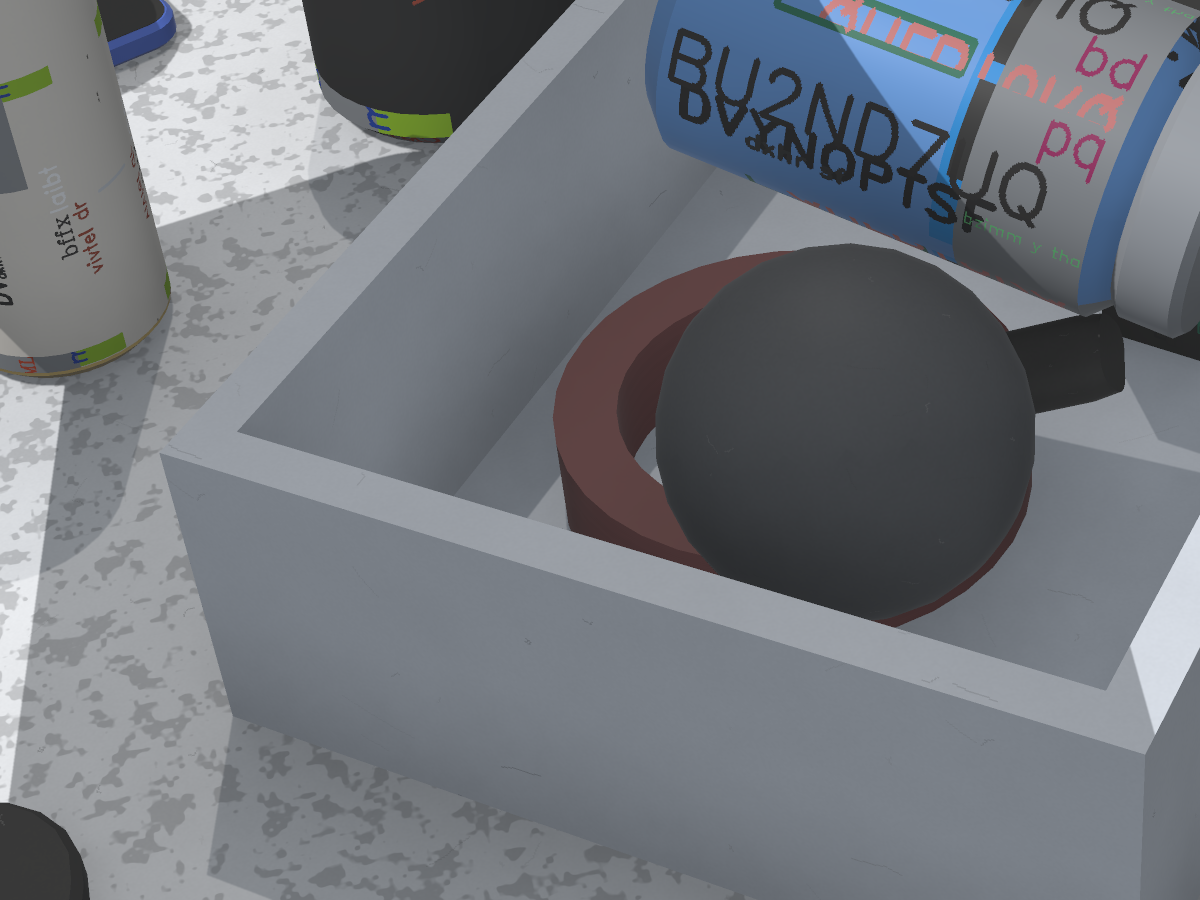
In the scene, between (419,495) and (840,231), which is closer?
(419,495)

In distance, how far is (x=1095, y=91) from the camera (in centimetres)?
53.7

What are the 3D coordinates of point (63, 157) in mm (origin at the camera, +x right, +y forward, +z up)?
(-123, 643, 67)

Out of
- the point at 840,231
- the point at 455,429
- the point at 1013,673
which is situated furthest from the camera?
the point at 840,231

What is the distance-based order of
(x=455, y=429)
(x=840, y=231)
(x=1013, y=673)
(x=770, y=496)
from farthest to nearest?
(x=840, y=231), (x=455, y=429), (x=770, y=496), (x=1013, y=673)

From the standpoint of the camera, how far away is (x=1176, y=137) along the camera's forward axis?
1.753 ft

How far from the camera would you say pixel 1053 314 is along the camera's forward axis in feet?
2.161

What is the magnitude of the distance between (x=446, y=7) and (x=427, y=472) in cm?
14.6

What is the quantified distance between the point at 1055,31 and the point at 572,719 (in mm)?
163

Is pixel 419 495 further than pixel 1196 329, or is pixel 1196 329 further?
pixel 1196 329

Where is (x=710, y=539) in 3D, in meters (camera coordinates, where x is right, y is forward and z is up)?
(0.021, 0.529, -0.017)

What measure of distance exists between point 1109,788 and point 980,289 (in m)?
0.220

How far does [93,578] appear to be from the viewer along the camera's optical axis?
629mm

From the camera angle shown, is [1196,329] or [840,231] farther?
[840,231]

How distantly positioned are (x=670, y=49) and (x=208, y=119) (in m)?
0.229

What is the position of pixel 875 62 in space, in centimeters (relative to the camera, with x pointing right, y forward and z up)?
(5.4, 55.1, 7.6)

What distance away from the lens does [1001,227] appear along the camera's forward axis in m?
0.551

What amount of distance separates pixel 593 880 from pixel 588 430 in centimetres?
10.7

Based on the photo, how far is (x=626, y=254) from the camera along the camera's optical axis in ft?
2.236

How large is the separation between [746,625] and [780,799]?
43 mm

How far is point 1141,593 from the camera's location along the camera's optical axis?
58.8 cm

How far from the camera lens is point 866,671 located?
0.481 metres

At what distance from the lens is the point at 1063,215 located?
54.2 cm
